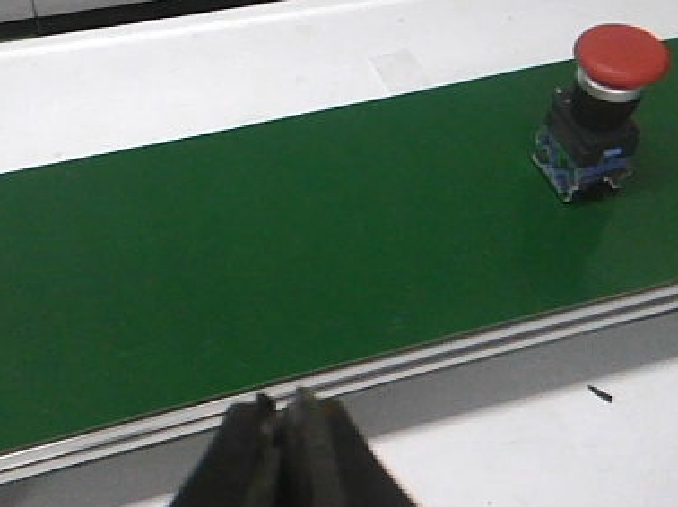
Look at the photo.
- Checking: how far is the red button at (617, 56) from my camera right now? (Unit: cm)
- 35.1 cm
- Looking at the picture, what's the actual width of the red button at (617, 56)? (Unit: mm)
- 35 mm
